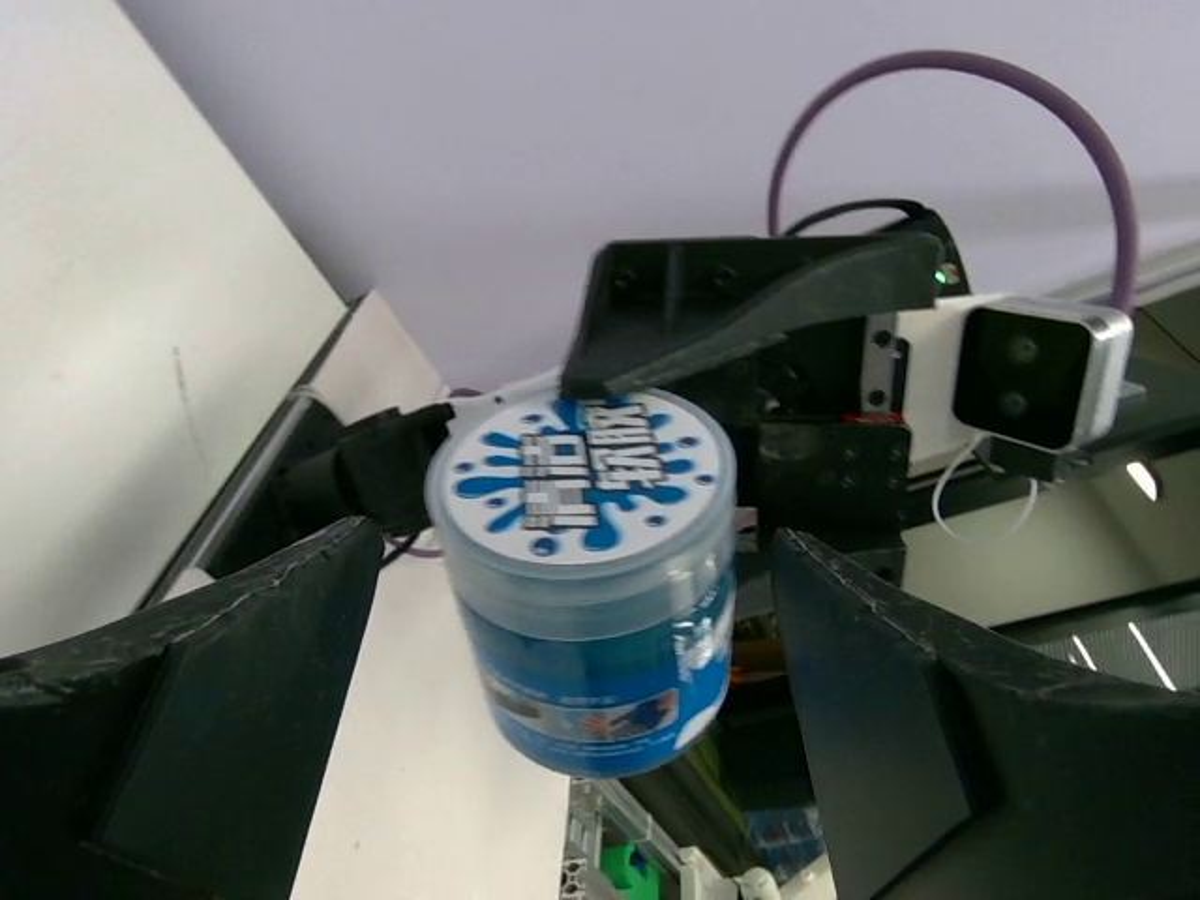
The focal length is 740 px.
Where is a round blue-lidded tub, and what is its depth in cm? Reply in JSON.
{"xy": [582, 514], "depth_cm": 14.2}
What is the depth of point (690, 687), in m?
0.16
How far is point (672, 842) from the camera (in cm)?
98.8
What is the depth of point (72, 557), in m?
0.40
